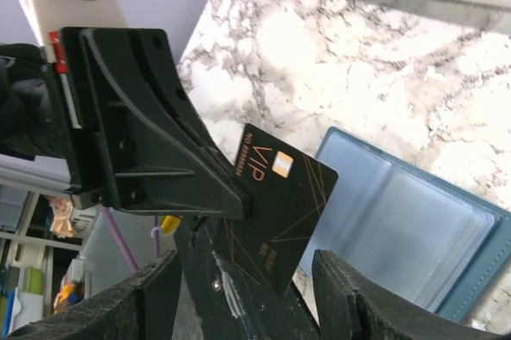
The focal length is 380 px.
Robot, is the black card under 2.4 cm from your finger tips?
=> no
